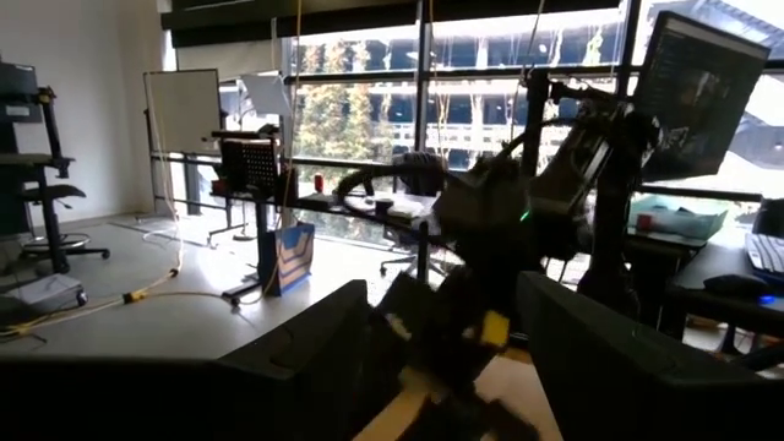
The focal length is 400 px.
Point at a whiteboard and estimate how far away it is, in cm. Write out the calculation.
Pixel: (184, 96)
Edge pixels: (181, 72), (186, 152)
Size in the image = sqrt((186 - 181)^2 + (152 - 72)^2) = 80 px
True size: about 72.1 cm
Distance from the camera = focal length * true size / size in the image = 400 * 72.1 / 80 = 360.5 cm
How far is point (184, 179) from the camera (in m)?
4.777
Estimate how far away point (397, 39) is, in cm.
339.5
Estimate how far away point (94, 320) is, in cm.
252.4
